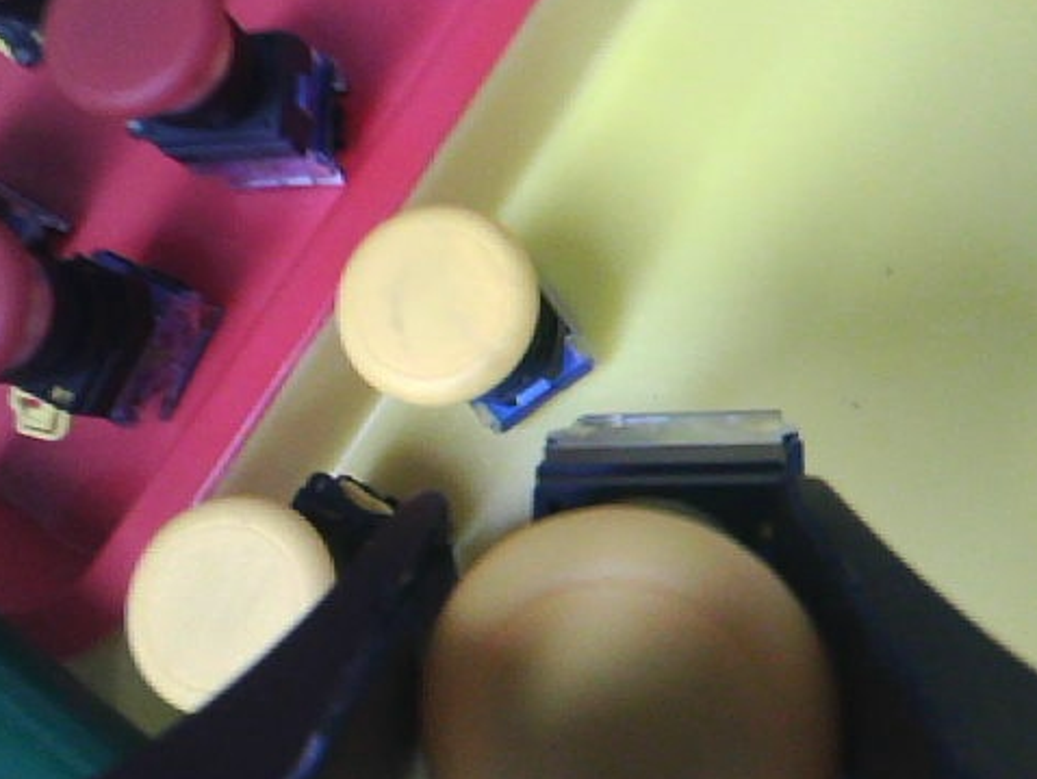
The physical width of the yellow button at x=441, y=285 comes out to four centimetres.
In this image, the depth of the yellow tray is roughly twenty-seven centimetres.
